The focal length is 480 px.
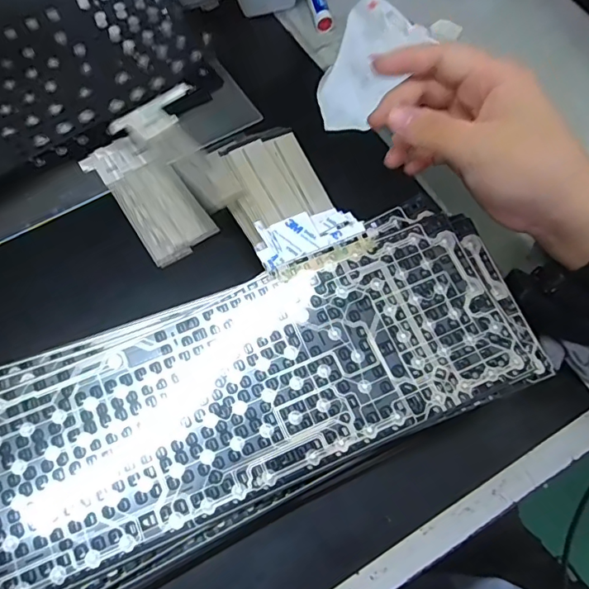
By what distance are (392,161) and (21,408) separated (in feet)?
0.93

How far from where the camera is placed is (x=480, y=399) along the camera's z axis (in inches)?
11.59

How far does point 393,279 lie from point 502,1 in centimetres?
38.5

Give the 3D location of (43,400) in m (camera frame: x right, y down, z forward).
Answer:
(-0.151, 0.064, 0.277)

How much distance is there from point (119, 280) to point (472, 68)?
27.0 cm

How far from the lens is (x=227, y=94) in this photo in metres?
0.43

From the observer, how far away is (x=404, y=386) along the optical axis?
296 mm

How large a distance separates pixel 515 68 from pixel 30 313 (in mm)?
352

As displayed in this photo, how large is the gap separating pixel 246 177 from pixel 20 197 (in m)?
0.18

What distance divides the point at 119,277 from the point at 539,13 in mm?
494

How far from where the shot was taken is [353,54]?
44.5 cm

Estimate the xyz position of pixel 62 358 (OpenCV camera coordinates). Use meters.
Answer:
(-0.144, 0.040, 0.290)

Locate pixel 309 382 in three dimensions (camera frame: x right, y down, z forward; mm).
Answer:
(9, 55, 293)

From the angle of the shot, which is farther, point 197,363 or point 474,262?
point 474,262

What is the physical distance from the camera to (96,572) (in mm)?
241

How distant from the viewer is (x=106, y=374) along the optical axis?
28.6 centimetres

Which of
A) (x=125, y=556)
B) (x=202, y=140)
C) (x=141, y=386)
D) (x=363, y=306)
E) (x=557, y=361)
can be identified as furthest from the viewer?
(x=202, y=140)

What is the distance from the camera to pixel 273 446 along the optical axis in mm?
277

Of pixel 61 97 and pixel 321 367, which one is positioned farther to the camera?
pixel 61 97

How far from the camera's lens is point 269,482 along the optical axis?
0.882 ft

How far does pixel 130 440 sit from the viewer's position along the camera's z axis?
272mm

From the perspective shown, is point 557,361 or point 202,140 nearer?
point 557,361

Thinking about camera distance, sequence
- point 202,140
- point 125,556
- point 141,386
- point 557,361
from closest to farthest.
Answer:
1. point 125,556
2. point 141,386
3. point 557,361
4. point 202,140
